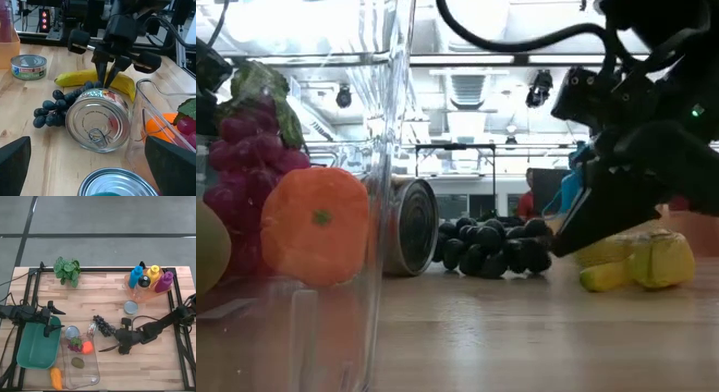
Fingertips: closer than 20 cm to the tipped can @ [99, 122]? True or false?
True

